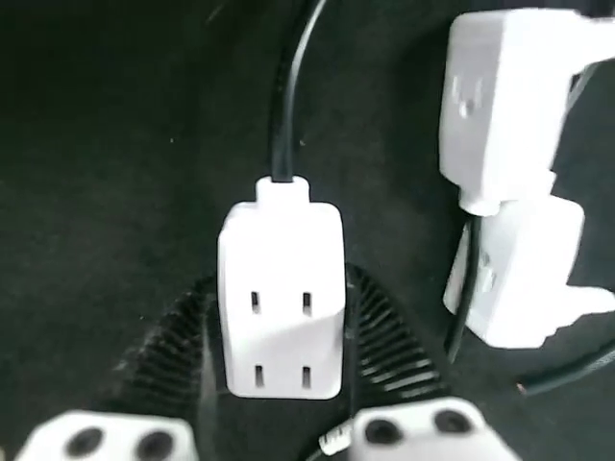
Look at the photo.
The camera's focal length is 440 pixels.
The boxy white socket at (282, 241) — how wide is it in reality?
A: 3.1 cm
B: 1.6 cm
=> A
What's the range from the camera to the boxy white socket at (282, 241)?
A: 10.4 cm
B: 5.4 cm
C: 20.1 cm
=> A
How much does the boxy white socket at (282, 241) measure along its longest side?
A: 1.6 cm
B: 3.1 cm
C: 5.9 cm
=> C
